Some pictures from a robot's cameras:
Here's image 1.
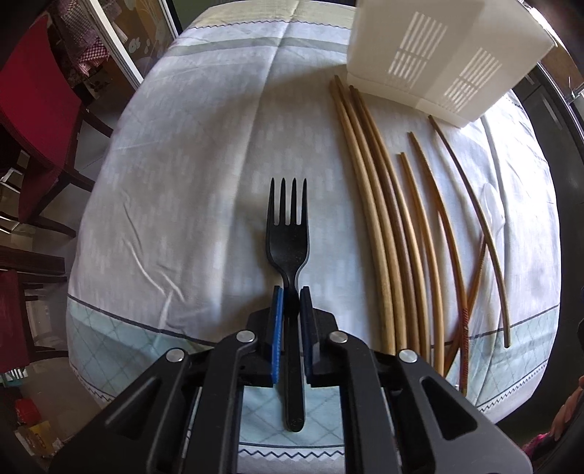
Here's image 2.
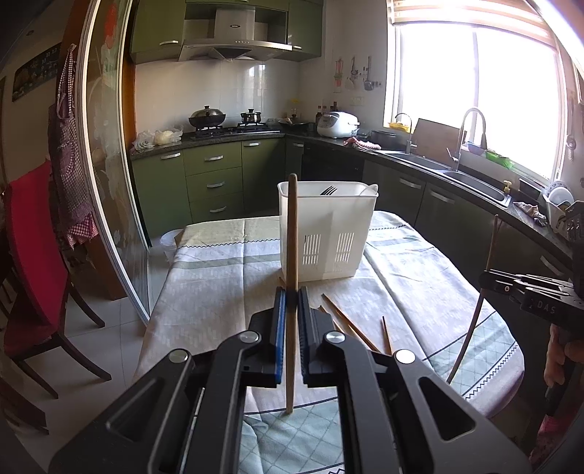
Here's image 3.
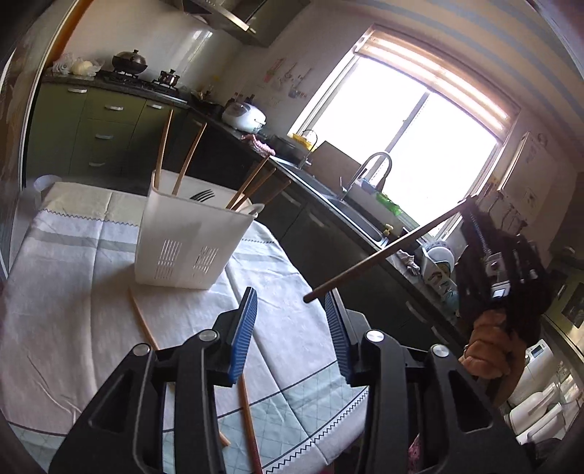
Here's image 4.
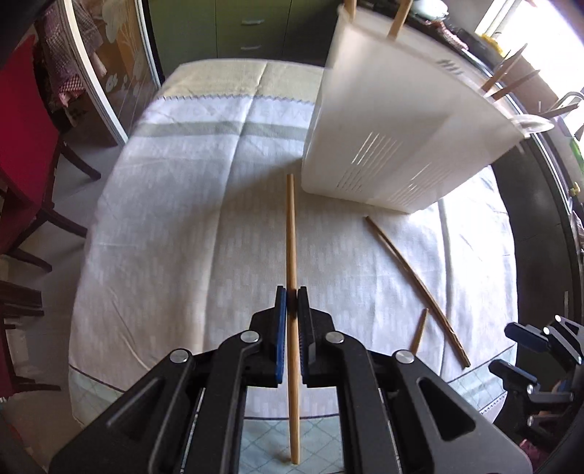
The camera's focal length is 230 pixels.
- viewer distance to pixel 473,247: 22 cm.
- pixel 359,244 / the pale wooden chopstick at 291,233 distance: 9 cm.
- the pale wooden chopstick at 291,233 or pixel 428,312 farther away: Pixel 428,312.
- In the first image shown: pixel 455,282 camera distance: 13 cm.
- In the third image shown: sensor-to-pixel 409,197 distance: 140 cm.
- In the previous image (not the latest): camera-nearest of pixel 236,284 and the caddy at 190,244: The caddy at 190,244.
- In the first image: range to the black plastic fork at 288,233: 13 cm.
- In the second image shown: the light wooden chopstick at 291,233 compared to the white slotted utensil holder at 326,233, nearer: The light wooden chopstick.
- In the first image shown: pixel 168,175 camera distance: 14 cm.
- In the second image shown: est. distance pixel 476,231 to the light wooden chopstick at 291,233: 96 cm.
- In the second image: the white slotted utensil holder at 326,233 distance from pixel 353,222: 4 cm.
